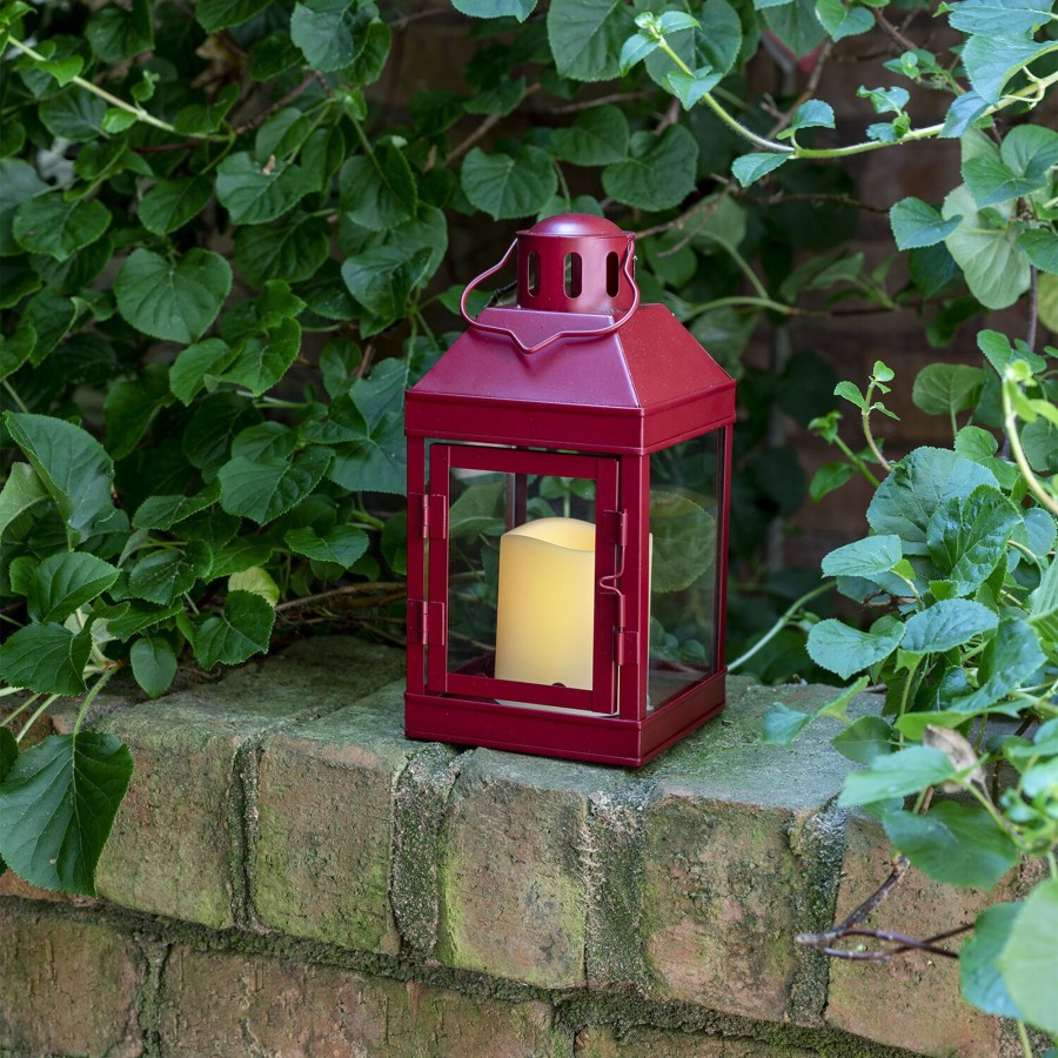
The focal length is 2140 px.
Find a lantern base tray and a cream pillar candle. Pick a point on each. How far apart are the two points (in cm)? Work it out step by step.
Lantern base tray: at (562, 727), depth ≈ 95.8 cm
Cream pillar candle: at (547, 603), depth ≈ 96.5 cm
Gap in the image plane ≈ 5.6 cm
Depth gap = 96.5 − 95.8 = 0.7 cm
Total distance = √(gap in the image plane² + depth gap²) = √(5.6² + 0.7²) = 5.6 cm
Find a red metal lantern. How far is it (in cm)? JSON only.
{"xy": [569, 515], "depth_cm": 103.3}
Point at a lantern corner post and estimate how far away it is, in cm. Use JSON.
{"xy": [634, 587], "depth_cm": 93.0}
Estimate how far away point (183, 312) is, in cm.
112.9
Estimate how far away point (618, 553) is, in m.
0.927
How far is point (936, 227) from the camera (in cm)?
103.5
